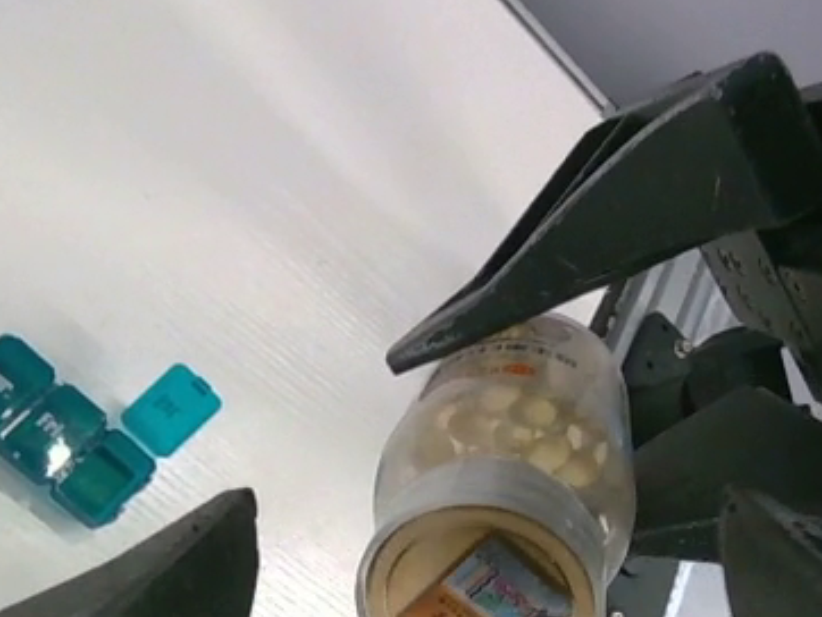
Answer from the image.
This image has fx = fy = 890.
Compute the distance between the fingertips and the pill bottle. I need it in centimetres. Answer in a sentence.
The pill bottle sits 0.8cm from the gripper's fingertips.
